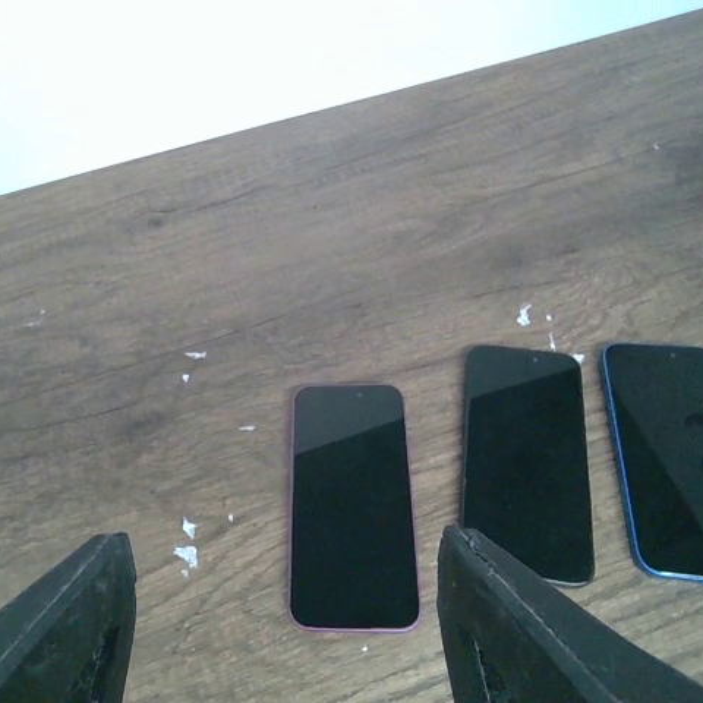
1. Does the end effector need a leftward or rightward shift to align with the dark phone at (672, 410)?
Right.
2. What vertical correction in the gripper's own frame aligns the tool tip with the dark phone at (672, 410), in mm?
105 millimetres down.
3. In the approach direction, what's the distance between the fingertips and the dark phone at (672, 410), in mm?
230 millimetres.
